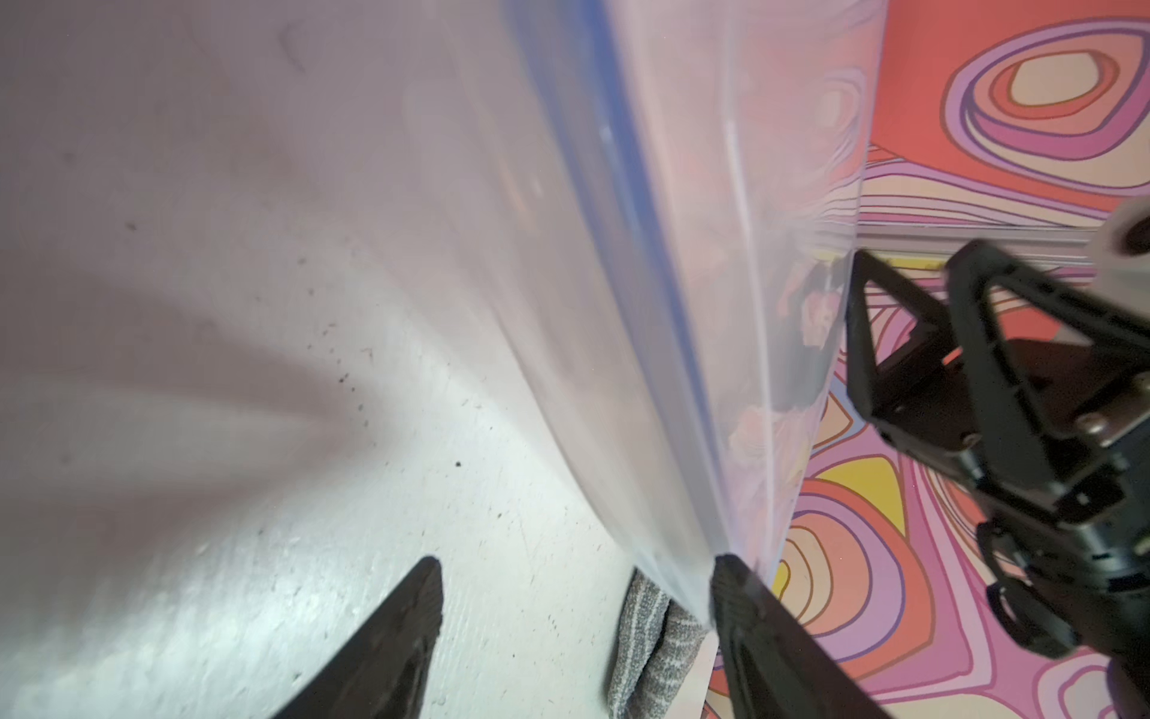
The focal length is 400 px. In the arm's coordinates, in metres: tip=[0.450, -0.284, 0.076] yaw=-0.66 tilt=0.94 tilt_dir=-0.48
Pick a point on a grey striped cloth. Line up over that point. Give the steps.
Grey striped cloth: at (660, 633)
Where the gripper would land: (429, 485)
Gap right in the picture ≈ 0.138 m
Gap up in the picture ≈ -0.181 m
Picture right, in the arm's axes = (cos(yaw), sin(yaw)) = (cos(-0.66), sin(-0.66)) = (0.790, -0.613)
Picture up, in the arm's axes = (-sin(yaw), cos(yaw)) = (0.613, 0.790)
Move = gap right × picture right + gap up × picture up = 0.138 × (0.790, -0.613) + (-0.181) × (0.613, 0.790) = (-0.002, -0.228) m
Target = tip + move = (0.450, -0.284) + (-0.002, -0.228) = (0.448, -0.512) m
Length of the move = √((-0.002)² + (-0.228)²) = 0.228 m
Lined up to begin with (within 0.02 m)? 0.228 ≥ 0.02, so no
